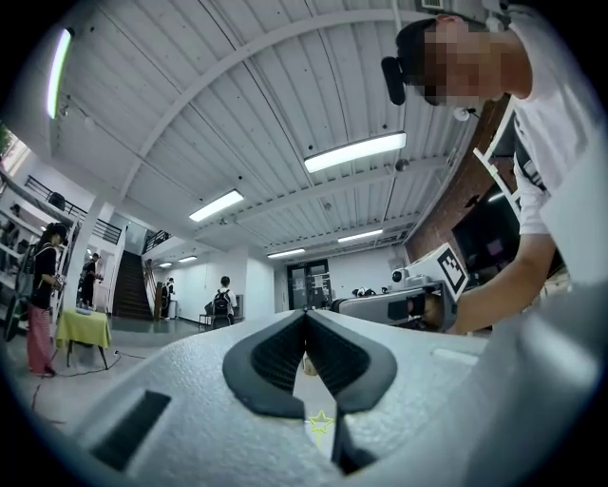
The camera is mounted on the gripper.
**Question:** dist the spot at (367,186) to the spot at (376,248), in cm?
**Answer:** 282.0cm

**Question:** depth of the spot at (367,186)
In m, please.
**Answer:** 2.621m

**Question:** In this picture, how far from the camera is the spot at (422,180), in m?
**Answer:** 2.424m

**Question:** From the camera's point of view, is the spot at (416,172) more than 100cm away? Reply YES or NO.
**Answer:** YES

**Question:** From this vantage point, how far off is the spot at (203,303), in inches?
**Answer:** 155.9in

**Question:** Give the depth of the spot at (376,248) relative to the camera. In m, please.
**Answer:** 4.741m

